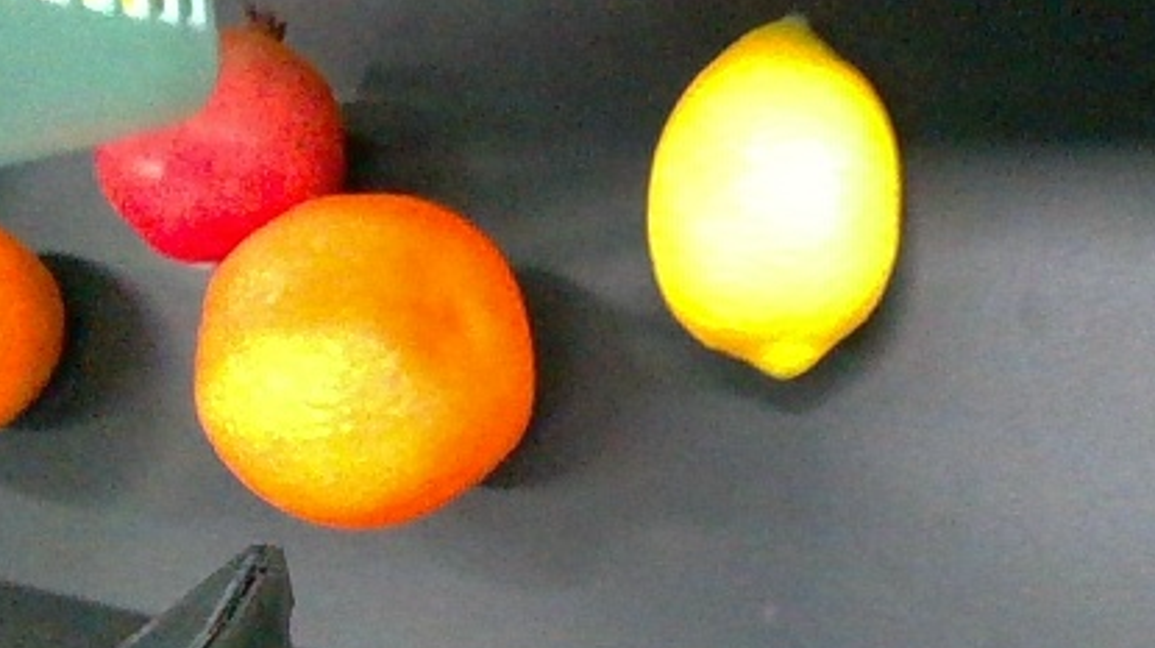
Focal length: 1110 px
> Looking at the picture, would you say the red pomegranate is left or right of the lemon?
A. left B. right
A. left
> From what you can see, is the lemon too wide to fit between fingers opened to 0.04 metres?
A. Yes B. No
A. Yes
